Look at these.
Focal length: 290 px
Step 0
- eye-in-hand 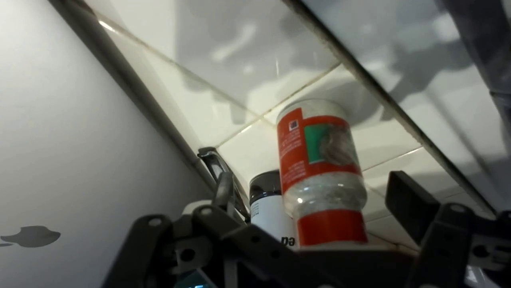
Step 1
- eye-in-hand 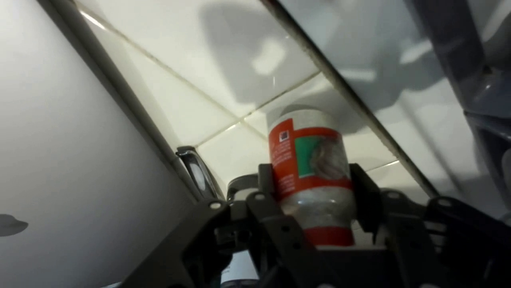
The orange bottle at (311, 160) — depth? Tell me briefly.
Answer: I'd say 5.8 inches.
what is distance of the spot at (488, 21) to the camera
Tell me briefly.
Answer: Approximately 5.9 inches.
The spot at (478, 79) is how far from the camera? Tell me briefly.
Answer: It's 6.4 inches away.
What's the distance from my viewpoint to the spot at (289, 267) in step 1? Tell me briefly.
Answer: Looks like 3.0 inches.
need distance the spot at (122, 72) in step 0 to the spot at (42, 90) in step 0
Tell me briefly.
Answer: 1.5 inches or so.
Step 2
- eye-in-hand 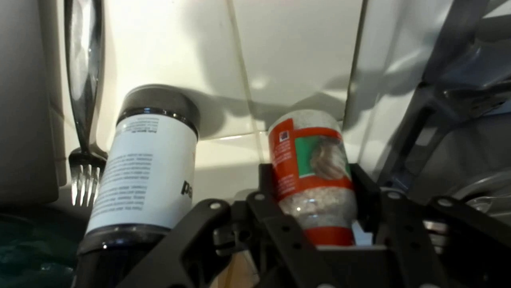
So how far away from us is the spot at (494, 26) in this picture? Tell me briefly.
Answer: About 6.2 inches from the camera.
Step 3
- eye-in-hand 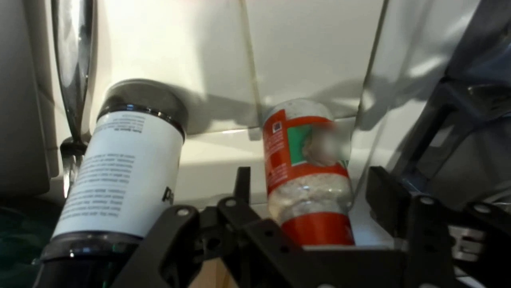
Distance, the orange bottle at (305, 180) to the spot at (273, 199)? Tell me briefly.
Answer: Approximately 0.7 inches.
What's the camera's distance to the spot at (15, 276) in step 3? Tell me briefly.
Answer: That's 8.9 inches.
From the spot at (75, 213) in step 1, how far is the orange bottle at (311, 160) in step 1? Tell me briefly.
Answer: Just about 7.4 inches.
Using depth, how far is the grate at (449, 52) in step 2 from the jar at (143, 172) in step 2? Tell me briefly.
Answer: Just about 6.7 inches.
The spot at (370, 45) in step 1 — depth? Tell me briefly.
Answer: It's about 5.8 inches away.
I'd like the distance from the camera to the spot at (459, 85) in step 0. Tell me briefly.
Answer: Its depth is about 7.0 inches.
